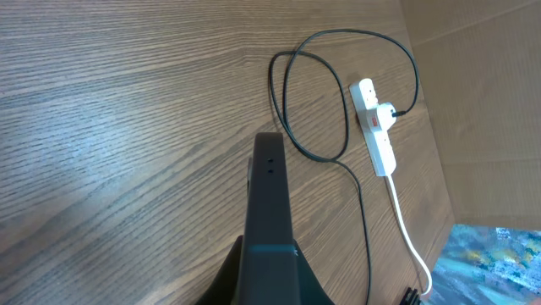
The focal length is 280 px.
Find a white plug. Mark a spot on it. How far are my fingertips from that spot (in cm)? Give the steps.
Where the fingertips would meet: at (268, 250), depth ~ 9.5 cm
White plug: at (374, 113), depth ~ 53.2 cm
Ahead = object depth - fingertip depth = 53.2 - 9.5 = 43.7 cm
Right of the fingertips ~ 20.2 cm
Down from the fingertips ~ -10.9 cm
Total distance = sqrt(ahead**2 + right**2 + down**2) = sqrt(43.7**2 + 20.2**2 + (-10.9)**2) = 49.4 cm
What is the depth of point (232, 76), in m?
0.367
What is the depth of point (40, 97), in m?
0.233
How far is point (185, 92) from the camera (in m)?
0.321
